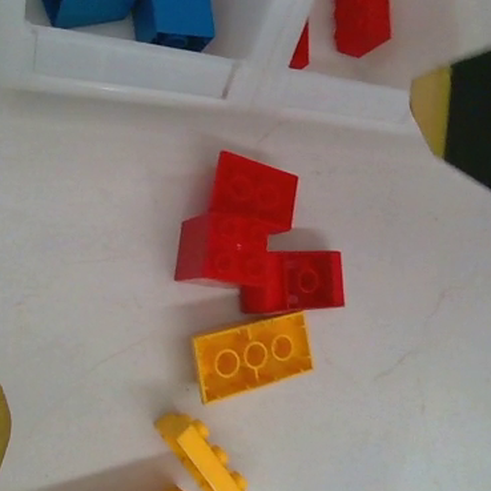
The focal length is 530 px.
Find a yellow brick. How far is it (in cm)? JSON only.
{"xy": [248, 357], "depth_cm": 26.0}
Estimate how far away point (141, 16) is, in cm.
26.3
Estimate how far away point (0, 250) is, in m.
0.23
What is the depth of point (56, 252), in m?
0.24
